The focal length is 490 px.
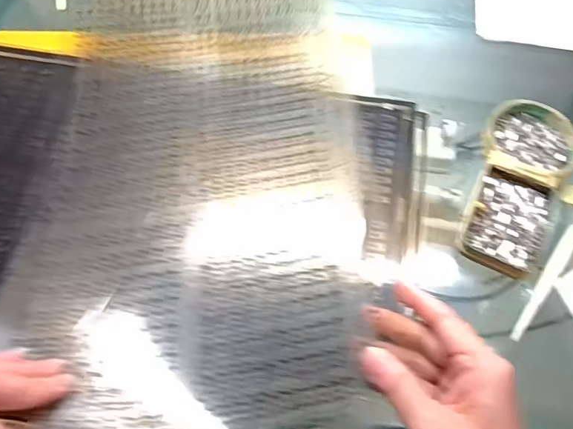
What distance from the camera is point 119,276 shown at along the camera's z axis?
377 millimetres

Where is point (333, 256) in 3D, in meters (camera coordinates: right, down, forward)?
(0.036, 0.030, 0.362)

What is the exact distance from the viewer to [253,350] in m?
0.343

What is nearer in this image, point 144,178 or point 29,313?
point 29,313

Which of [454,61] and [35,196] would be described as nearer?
[35,196]

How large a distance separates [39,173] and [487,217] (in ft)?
1.194

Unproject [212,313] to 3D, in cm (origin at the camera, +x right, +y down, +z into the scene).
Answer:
(-4.8, 6.6, 35.8)

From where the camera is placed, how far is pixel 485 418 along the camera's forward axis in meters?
0.264

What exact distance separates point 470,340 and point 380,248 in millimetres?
113

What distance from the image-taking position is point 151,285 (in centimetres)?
37.2

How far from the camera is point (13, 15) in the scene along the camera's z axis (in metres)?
0.792

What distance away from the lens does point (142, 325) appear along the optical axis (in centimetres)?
35.6

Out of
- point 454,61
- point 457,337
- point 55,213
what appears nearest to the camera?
point 457,337

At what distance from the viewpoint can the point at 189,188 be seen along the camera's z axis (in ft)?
1.338

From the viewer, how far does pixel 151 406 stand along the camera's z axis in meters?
0.330

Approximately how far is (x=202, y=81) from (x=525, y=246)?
1.043 feet

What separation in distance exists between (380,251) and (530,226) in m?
0.125

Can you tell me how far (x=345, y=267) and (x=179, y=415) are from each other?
137 mm

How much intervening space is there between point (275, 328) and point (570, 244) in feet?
0.790

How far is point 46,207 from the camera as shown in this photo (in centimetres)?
41.4

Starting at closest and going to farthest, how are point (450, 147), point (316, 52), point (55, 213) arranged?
point (55, 213)
point (316, 52)
point (450, 147)

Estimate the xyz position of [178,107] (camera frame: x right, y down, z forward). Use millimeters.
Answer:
(-93, -97, 447)

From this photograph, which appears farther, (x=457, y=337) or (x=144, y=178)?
(x=144, y=178)
